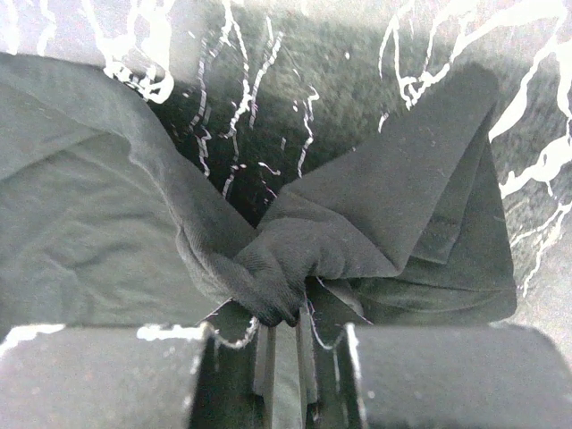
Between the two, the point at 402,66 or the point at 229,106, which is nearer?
the point at 402,66

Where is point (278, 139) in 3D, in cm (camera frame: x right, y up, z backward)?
(-0.6, 4.5, -20.1)

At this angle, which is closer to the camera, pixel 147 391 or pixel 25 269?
pixel 147 391

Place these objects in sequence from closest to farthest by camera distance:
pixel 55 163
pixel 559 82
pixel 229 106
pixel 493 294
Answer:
pixel 559 82, pixel 493 294, pixel 229 106, pixel 55 163

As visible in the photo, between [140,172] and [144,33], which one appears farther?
[140,172]

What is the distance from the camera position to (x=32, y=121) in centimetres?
24.8

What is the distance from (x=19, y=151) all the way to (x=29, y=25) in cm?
8.8

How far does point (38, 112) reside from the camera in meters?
0.244

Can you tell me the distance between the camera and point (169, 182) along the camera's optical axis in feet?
0.612

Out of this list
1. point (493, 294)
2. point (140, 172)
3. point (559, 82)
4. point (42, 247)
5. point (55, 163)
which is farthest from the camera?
point (42, 247)

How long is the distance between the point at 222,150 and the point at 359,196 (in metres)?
0.089

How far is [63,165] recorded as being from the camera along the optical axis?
256 millimetres

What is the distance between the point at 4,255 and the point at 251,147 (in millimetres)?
254

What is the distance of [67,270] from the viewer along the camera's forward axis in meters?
0.285

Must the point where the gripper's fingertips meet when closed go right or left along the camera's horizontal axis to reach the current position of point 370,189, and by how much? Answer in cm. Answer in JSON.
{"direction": "right", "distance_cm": 4.3}

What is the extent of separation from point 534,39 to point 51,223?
1.091ft

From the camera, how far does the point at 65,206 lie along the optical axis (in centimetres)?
26.7

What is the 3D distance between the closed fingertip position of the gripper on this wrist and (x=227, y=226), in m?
0.052

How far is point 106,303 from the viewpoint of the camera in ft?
0.924

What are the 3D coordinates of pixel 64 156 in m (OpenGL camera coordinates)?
(-0.165, 0.045, -0.254)

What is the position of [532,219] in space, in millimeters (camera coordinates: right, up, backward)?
(119, -1, -170)

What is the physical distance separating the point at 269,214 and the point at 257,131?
0.050 m

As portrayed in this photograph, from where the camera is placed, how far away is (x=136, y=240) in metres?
0.257

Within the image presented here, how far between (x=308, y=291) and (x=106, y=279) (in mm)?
228

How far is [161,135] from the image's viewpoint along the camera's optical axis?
0.206 m

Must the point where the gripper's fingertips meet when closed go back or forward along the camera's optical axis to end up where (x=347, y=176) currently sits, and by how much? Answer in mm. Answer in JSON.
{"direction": "forward", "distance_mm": 34}

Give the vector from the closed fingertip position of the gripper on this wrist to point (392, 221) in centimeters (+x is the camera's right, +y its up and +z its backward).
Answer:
(5.4, 1.8, -2.7)
